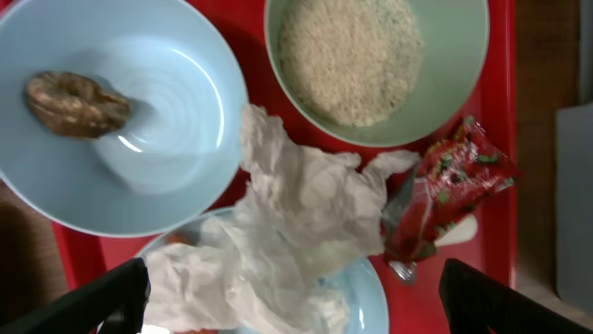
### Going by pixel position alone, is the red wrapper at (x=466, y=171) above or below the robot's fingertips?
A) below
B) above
B

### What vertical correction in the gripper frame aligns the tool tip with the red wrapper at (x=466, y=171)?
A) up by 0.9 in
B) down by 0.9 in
B

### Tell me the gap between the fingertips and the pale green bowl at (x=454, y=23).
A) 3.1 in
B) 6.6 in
B

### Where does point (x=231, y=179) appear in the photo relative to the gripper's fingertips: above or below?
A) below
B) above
B

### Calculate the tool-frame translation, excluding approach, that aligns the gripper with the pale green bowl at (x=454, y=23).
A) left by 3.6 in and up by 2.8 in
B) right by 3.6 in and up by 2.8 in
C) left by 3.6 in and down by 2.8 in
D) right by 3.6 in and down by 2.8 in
B

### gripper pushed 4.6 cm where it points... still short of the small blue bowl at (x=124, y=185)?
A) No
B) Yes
B

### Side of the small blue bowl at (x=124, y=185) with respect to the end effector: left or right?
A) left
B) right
A

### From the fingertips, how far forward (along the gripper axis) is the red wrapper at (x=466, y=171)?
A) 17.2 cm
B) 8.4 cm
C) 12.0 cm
C

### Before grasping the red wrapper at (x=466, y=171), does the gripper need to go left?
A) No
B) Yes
A

